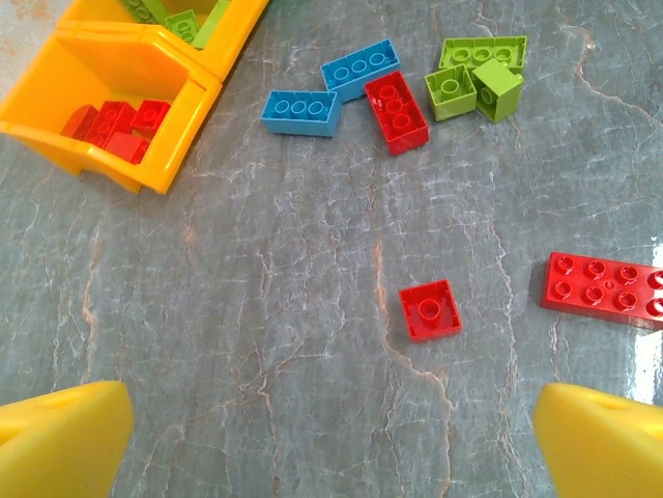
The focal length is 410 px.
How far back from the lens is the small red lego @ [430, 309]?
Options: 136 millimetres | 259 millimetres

259 millimetres

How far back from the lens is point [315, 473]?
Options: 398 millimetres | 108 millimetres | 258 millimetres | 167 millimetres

258 millimetres

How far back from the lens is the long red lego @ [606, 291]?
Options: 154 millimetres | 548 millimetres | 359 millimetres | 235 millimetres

235 millimetres

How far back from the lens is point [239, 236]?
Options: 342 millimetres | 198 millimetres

342 millimetres

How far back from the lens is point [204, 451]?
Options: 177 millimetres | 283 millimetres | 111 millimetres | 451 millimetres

283 millimetres

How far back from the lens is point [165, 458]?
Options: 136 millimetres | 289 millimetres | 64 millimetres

289 millimetres

